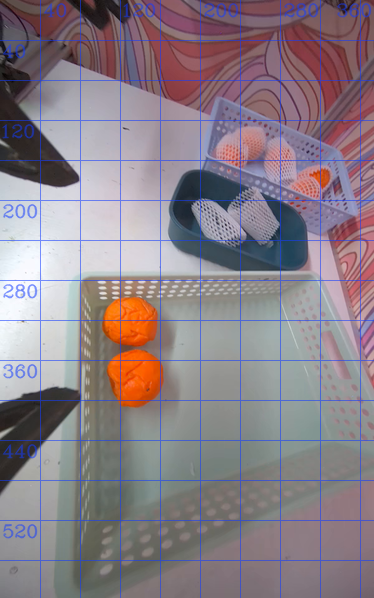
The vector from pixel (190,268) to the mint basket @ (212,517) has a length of 31 cm.
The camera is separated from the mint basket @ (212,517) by 20 cm.
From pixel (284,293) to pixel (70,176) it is 37 cm.
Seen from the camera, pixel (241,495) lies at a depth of 22 cm.
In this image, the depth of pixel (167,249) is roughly 38 cm.
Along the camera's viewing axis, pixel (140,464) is 25 cm out.
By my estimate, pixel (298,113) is 66 cm from the camera.
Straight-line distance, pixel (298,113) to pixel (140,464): 94 cm.
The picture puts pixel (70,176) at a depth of 9 cm.
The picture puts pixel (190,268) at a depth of 38 cm.
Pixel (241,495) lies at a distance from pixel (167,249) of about 34 cm.
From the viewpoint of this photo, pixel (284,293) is 39 cm away.
